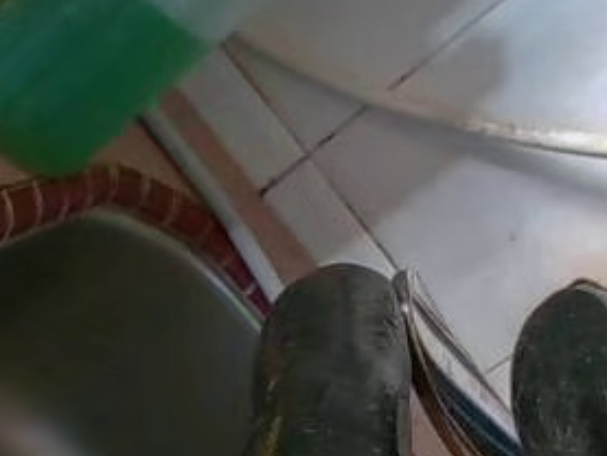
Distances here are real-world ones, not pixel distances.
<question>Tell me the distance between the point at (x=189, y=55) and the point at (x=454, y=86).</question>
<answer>0.190 m.</answer>
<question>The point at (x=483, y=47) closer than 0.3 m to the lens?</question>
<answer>No.</answer>
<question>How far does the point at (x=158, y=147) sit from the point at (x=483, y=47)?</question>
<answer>0.174 m.</answer>
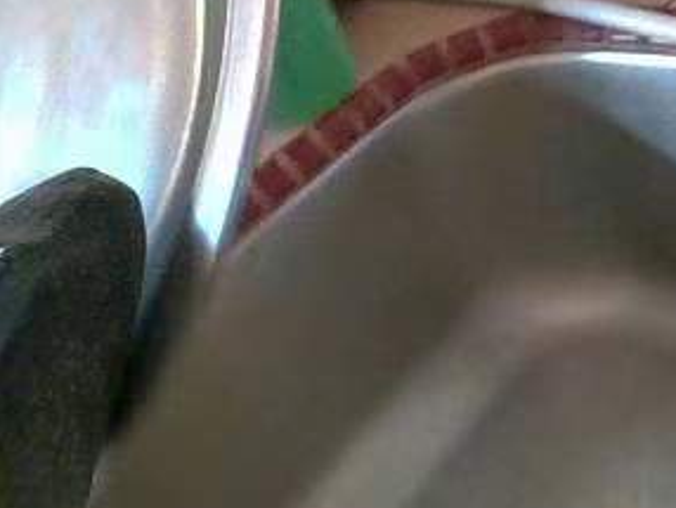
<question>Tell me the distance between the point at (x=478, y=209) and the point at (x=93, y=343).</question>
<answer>0.365 m.</answer>
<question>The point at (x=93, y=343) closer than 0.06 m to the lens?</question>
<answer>No.</answer>
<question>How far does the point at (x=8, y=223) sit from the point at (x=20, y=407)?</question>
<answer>0.018 m.</answer>
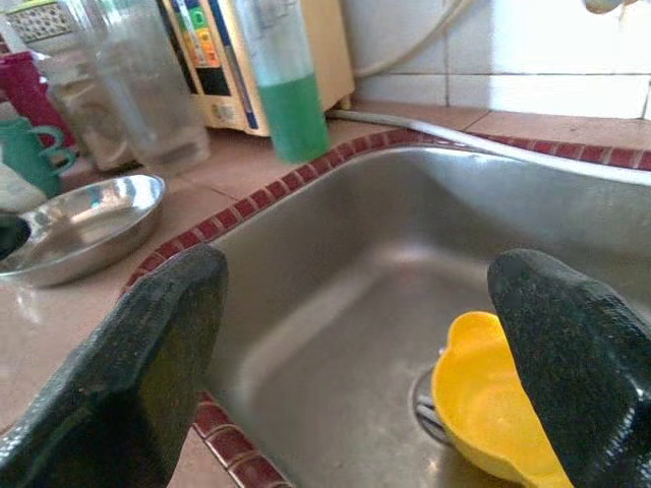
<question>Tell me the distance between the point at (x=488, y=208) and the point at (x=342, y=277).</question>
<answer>0.171 m.</answer>
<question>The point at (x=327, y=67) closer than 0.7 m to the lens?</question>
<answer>Yes.</answer>
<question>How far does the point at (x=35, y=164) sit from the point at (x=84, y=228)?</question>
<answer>0.135 m.</answer>
